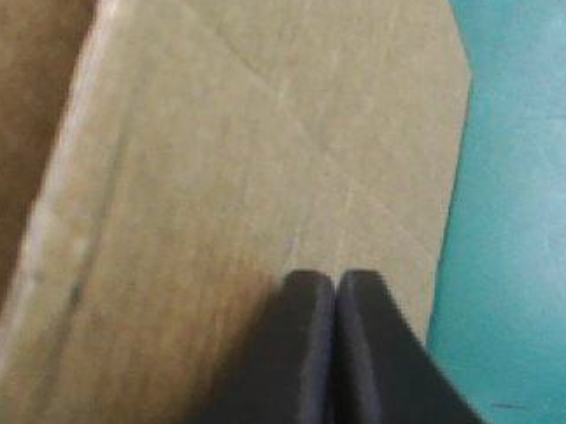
The surface at (531, 151) is how far from the camera? Round it. Around 0.24 m
distance from camera to the surface at (563, 95)? Round it. Around 0.24 m
please estimate depth for the surface at (538, 160)
Round it. Around 0.24 m
How far does the surface at (517, 181) sit from the surface at (293, 403)? Round it. Around 0.17 m
Quick one: the surface at (293, 403) nearer the lens than the surface at (500, 83)? Write 1 for yes and 0 for no. 1
The surface at (526, 176): less than 0.3 m from camera? Write 1 for yes and 0 for no. 1
From the viewpoint of this shot, is the surface at (517, 181) under 0.12 m away? Write 1 for yes and 0 for no. 0
